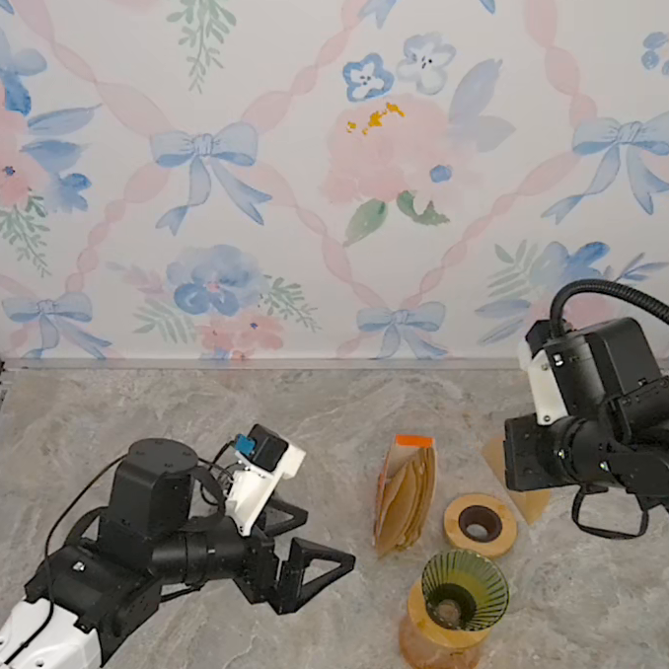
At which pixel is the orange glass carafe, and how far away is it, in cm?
(457, 663), 91.9 cm
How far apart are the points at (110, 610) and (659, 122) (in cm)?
92.3
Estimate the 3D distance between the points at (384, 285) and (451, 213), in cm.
15.7
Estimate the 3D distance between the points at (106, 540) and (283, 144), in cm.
63.6
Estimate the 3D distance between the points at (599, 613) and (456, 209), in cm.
59.6
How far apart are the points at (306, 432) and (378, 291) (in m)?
0.26
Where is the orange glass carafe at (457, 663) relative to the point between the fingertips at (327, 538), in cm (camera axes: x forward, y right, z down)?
19.4, 17.0, 18.2
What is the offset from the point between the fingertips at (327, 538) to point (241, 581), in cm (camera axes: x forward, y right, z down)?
-5.8, -8.0, 3.2
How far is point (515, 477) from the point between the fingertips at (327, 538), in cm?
19.2
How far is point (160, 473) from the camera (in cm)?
57.1
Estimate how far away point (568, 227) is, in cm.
109.2
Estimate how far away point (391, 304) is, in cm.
120.2
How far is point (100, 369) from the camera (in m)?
1.25
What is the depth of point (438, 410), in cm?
119.3
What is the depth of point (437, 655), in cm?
92.7
